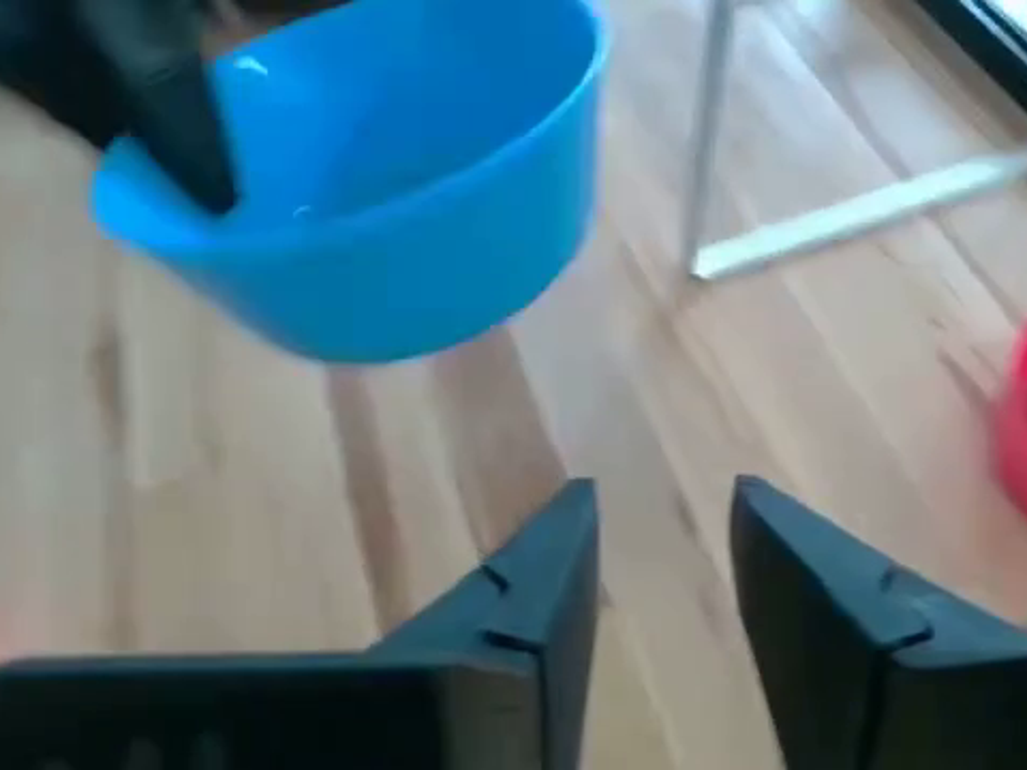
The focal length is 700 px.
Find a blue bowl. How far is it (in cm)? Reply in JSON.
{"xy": [409, 105], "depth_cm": 20.0}
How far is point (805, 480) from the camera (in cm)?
28.9
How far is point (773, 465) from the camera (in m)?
0.292
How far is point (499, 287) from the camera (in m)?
0.144
